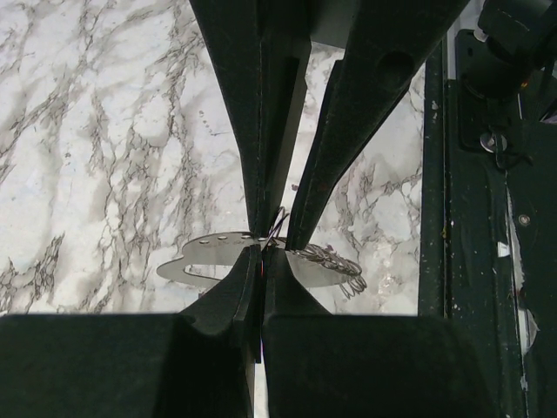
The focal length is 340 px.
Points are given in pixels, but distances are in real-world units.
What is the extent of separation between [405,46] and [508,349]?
1.123 ft

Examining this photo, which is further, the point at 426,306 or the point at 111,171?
the point at 111,171

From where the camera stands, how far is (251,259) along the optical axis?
0.12m

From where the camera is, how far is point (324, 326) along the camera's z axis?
3.3cm

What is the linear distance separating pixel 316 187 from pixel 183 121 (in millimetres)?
358

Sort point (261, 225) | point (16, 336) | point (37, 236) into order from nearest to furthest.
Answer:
1. point (16, 336)
2. point (261, 225)
3. point (37, 236)

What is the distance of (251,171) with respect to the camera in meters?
0.11

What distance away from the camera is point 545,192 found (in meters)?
0.37

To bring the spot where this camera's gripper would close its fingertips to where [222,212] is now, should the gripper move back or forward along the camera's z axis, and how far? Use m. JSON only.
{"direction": "forward", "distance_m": 0.222}

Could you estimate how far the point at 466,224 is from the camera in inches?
14.28

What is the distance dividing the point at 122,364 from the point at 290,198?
34.8cm

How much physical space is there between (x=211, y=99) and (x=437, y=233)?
0.31 metres

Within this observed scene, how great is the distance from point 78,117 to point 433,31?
1.547 ft

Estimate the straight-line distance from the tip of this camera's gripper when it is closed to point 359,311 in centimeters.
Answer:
21.0

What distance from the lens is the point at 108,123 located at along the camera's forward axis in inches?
16.71

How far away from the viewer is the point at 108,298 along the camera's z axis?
0.34 meters

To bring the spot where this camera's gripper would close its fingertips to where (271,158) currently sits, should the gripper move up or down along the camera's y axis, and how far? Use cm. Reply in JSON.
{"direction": "up", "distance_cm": 3.7}

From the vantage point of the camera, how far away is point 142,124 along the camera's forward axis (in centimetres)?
42.3

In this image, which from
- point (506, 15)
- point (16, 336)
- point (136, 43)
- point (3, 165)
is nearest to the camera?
point (16, 336)

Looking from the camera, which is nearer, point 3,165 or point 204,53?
point 3,165

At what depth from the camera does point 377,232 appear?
0.36 metres

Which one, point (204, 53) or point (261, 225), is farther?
point (204, 53)

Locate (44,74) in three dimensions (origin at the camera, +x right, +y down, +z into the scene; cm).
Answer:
(-32.4, -19.0, 46.1)

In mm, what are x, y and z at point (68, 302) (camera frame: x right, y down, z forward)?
(-211, 89, 335)

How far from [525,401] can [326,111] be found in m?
0.34

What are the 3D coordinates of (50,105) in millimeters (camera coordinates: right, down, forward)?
(-299, -139, 438)

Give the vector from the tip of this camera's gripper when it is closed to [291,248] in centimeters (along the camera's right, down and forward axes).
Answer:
(1.0, -0.5, -1.8)
